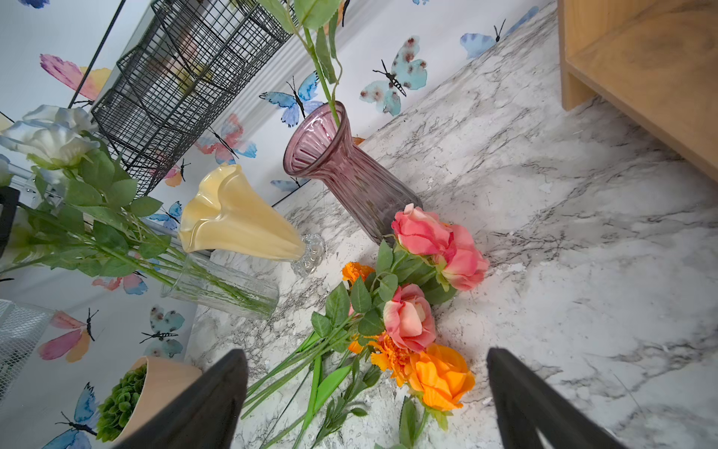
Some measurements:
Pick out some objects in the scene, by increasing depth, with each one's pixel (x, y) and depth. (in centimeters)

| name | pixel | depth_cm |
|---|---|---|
| orange artificial flower | [443, 376] | 25.6 |
| pink artificial rose | [409, 320] | 28.4 |
| pink artificial rose | [466, 267] | 29.5 |
| orange artificial flower | [389, 356] | 29.7 |
| pink artificial rose | [420, 232] | 29.8 |
| purple glass vase | [371, 194] | 33.4 |
| yellow glass vase | [225, 213] | 34.9 |
| orange artificial flower | [352, 271] | 39.2 |
| clear glass vase | [201, 280] | 43.2 |
| potted green plant | [152, 383] | 47.9 |

